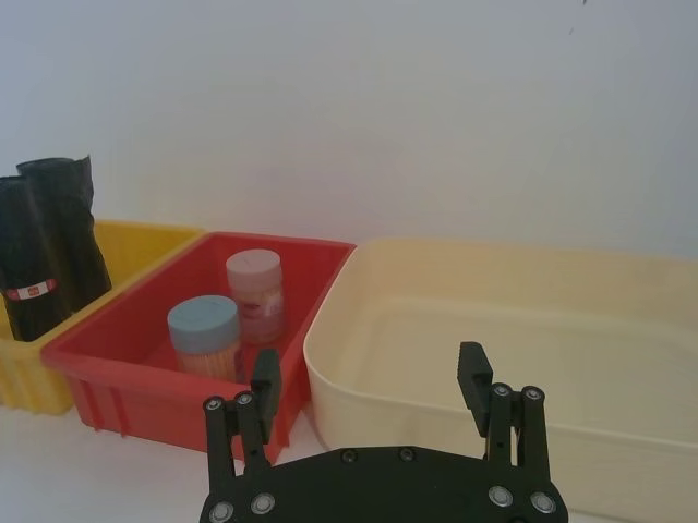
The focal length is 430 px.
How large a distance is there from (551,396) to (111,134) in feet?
1.92

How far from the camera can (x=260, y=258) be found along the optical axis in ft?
1.31

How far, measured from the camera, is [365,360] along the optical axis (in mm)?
397

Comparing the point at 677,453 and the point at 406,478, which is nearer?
the point at 406,478

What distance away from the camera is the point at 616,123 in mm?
423

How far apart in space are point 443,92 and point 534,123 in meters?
0.10

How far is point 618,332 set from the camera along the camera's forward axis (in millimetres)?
434

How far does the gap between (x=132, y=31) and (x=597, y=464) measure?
59.2cm

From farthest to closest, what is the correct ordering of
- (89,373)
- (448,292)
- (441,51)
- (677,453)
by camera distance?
(448,292) → (441,51) → (89,373) → (677,453)

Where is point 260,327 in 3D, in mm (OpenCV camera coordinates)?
(-83, 62, 401)

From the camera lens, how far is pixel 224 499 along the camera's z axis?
10.2 centimetres

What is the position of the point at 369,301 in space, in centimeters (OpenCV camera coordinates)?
(2.1, 4.4, 46.5)

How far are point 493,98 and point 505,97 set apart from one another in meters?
0.01

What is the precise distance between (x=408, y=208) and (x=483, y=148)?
0.11m

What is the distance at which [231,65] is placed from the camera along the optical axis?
479 millimetres

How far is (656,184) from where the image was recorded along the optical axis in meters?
0.44

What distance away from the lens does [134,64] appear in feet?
1.66

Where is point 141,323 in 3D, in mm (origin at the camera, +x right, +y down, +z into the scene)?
(-186, 56, 382)

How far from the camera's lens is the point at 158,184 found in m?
0.57

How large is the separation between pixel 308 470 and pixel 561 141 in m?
0.44

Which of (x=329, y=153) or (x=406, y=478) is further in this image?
(x=329, y=153)

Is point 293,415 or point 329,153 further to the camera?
point 329,153

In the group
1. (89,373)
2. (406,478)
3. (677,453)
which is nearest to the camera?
(406,478)
